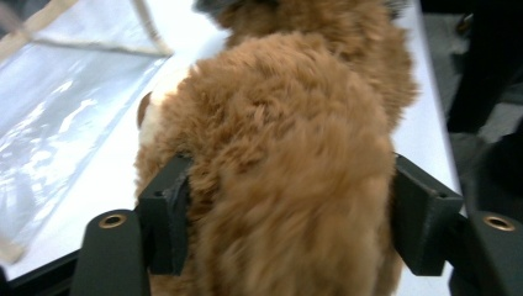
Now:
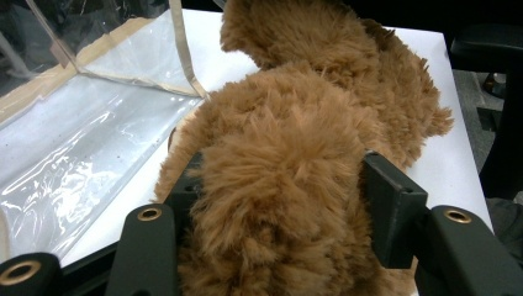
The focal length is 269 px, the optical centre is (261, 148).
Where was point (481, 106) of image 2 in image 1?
[452, 52]
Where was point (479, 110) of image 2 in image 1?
[451, 56]
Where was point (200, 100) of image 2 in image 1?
[167, 59]
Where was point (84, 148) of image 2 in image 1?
[50, 118]
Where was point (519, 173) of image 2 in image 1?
[482, 109]
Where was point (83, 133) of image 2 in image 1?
[46, 104]
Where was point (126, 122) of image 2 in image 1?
[91, 88]
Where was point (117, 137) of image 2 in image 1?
[84, 104]
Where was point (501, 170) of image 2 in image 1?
[466, 108]
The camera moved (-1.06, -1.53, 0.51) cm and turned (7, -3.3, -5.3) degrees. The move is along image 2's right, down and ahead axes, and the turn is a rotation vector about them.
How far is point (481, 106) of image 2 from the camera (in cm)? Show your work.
In image 1: (452, 52)
Lens distortion: small
With the camera's turn undone = (452, 52) rotated by (-7, 3.3, 5.3) degrees = (476, 103)
Shift in x = 476 − 481 = -5 px, too small to triangulate
Depth by eye ≈ 126.9 cm
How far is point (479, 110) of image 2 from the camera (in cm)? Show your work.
In image 1: (451, 56)
Lens distortion: small
With the camera's turn undone = (451, 56) rotated by (-7, 3.3, 5.3) degrees = (475, 107)
Shift in x = 475 − 479 = -4 px, too small to triangulate
Depth by eye ≈ 125.2 cm
